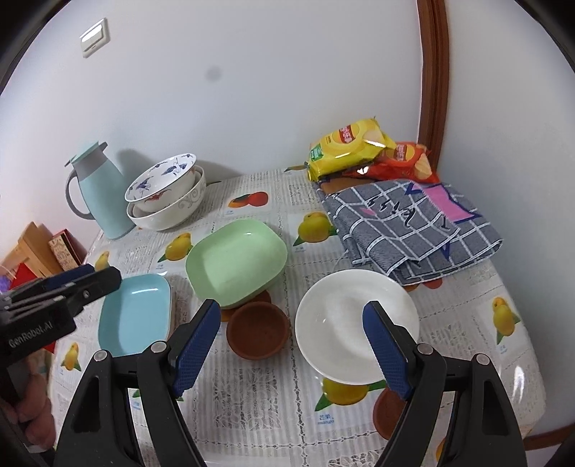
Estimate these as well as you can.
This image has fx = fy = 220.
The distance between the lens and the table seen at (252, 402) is 7.7 inches.
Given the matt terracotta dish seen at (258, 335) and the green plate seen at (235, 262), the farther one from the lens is the green plate.
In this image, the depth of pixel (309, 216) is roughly 14.7 inches.
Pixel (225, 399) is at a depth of 7.8 inches.
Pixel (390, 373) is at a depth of 2.9 inches.
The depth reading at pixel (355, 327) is 9.6 inches.
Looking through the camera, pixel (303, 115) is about 17.8 inches away.
